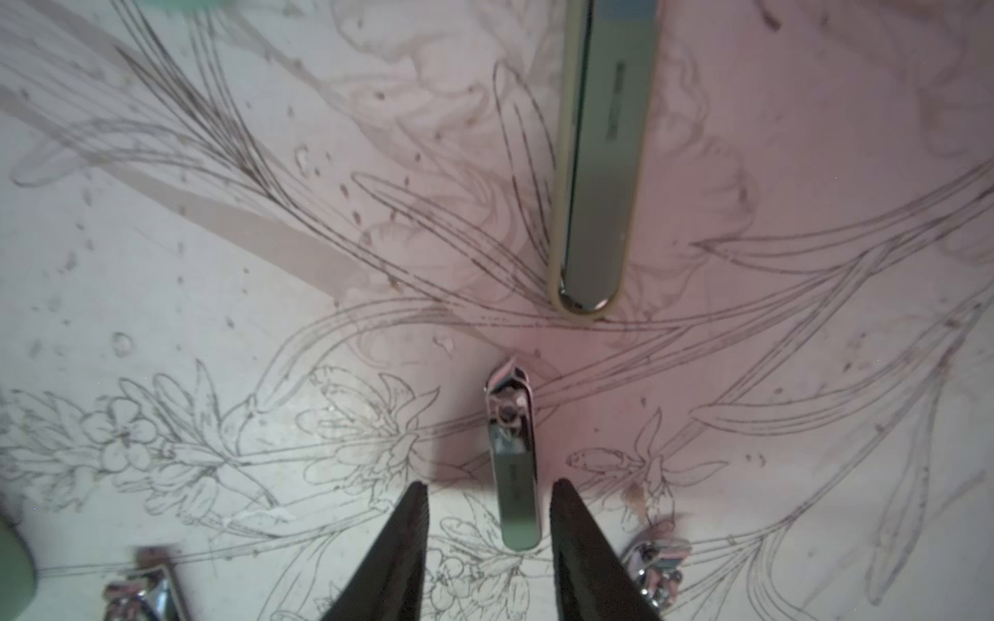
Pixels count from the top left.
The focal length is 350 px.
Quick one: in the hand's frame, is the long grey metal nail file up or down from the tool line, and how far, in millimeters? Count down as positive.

-80

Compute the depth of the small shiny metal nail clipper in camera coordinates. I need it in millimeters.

92

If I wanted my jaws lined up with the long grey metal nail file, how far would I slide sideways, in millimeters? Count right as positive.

23

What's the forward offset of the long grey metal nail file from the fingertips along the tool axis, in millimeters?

18

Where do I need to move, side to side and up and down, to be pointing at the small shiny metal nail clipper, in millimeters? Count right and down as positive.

(6, -11)

